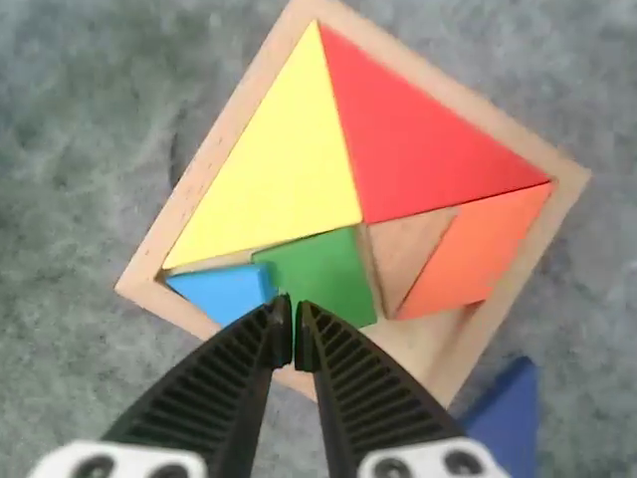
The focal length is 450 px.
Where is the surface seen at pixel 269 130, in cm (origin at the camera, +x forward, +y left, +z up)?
(15.2, 1.5, 3.5)

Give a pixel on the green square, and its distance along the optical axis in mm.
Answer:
(323,275), 159 mm

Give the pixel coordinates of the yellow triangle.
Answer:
(283, 175)

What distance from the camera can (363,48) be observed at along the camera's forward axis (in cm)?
15.3

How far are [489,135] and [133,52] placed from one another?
127 millimetres

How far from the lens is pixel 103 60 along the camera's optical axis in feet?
0.514

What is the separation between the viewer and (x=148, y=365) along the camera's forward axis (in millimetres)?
167

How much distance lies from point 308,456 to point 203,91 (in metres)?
0.141

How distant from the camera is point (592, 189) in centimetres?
17.3

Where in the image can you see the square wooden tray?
(221, 145)

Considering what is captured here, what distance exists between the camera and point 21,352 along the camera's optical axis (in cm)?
16.4

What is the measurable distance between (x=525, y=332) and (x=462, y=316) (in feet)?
0.093

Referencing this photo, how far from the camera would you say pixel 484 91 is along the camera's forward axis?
0.547 ft

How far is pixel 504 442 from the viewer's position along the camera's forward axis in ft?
0.573

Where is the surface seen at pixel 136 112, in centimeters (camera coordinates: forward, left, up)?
(15.9, 6.2, 4.3)

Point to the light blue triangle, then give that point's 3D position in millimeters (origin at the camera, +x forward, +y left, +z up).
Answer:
(224,292), at (155, 31, -20)

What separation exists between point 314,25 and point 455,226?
0.084 m

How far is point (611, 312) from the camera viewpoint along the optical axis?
17.8 cm
